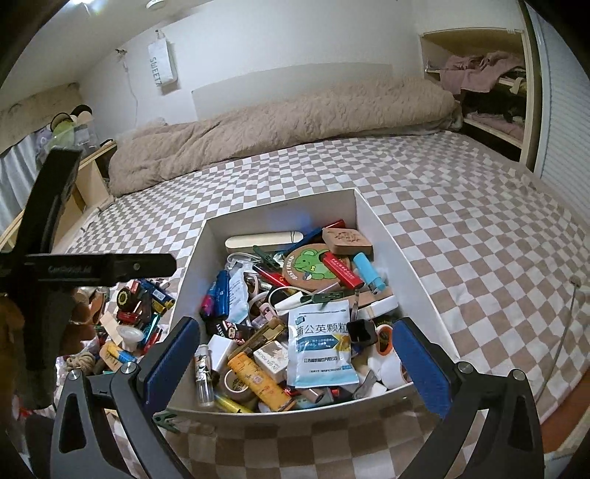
Question: Please report how much more distance separates the camera from the spot at column 463, row 183 than from the spot at column 259, row 270.
Answer: about 7.3 in

Question: What distance is there between the spot at column 469, row 185 and the spot at column 139, row 160?
Answer: about 55.3 in

Question: Could you figure out which of the spot at column 407, row 126 and the spot at column 213, row 344 is farther away?
Answer: the spot at column 407, row 126

Question: Can you tell me which is farther away, the spot at column 469, row 185 or the spot at column 139, row 160?
Answer: the spot at column 139, row 160

